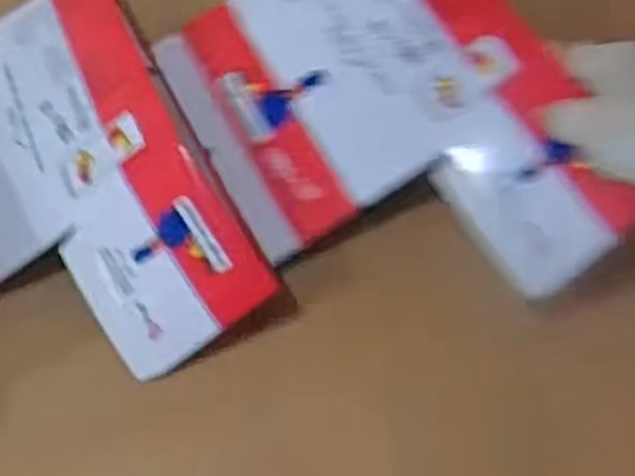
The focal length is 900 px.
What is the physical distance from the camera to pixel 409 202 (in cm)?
59.2

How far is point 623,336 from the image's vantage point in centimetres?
53.0

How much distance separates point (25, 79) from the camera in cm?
67.9

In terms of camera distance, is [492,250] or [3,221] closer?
[492,250]

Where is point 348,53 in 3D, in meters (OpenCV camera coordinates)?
(0.022, -0.131, 0.632)

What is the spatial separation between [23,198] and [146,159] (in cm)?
9.8

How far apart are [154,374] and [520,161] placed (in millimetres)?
267

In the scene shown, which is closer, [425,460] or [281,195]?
[425,460]

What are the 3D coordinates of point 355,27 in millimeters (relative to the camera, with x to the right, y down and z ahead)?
(27, -151, 638)

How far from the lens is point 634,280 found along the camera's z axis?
1.784 feet

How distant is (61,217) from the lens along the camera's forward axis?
0.600 metres

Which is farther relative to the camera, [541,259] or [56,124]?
[56,124]

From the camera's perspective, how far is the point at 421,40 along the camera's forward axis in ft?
2.030

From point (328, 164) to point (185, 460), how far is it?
0.692 feet

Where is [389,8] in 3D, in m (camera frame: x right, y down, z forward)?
(0.052, -0.164, 0.635)

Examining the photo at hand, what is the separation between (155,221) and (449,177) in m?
0.192

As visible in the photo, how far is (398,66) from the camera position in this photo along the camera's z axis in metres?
0.617

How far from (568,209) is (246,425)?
0.237 meters

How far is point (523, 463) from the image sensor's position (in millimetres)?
521

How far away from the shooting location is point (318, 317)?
57.7 cm

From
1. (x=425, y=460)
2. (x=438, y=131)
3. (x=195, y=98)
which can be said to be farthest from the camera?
(x=195, y=98)

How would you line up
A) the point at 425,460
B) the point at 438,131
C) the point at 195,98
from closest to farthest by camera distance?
the point at 425,460 → the point at 438,131 → the point at 195,98

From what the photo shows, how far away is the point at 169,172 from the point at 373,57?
165 mm
